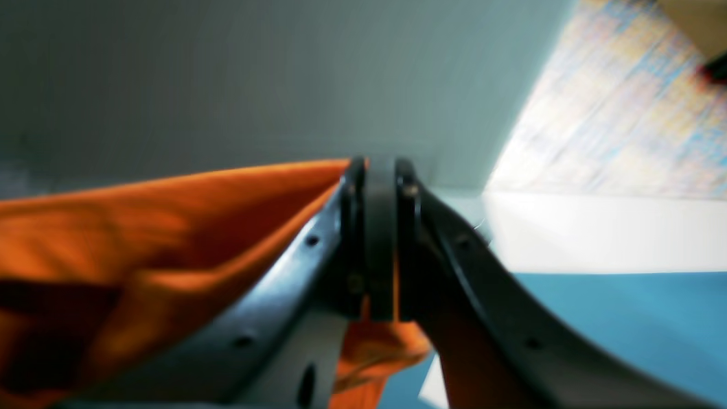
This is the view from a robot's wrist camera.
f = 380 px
Depth difference? pixel 683,175 vs. pixel 641,329.
It's 17.6 cm farther away.
Could you tell me how far apart pixel 622,395 and pixel 683,175 really are?
Estimated: 82.5 cm.
how far away is pixel 119,69 from the camera in this shot
Pixel 119,69 sits about 46.1 cm away.
What's the distance from my viewpoint to pixel 197,54?
About 44.9 cm from the camera.
